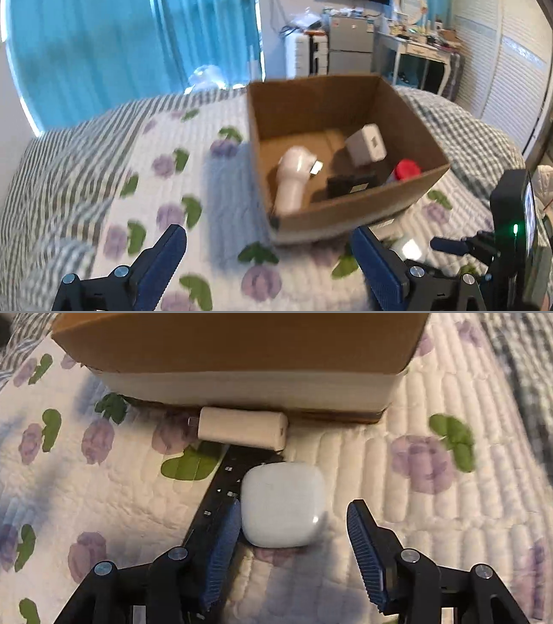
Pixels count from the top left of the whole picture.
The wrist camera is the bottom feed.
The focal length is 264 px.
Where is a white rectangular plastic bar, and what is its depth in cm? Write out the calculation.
Location: (243, 425)
Opposite edges: (198, 421), (286, 433)
Apparent size = sqrt((286 - 198)**2 + (433 - 421)**2) = 89 px
True size ~ 5.6 cm
Distance = focal length * true size / apparent size = 264 * 5.6 / 89 = 16.6 cm
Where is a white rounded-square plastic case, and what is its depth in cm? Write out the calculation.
Location: (282, 509)
Opposite edges: (283, 461), (283, 548)
Apparent size = 548 - 461 = 87 px
True size ~ 4.4 cm
Distance = focal length * true size / apparent size = 264 * 4.4 / 87 = 13.4 cm
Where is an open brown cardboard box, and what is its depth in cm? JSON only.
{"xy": [243, 337], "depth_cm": 10.8}
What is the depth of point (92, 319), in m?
0.10
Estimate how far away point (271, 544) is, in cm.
12.1
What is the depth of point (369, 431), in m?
0.17
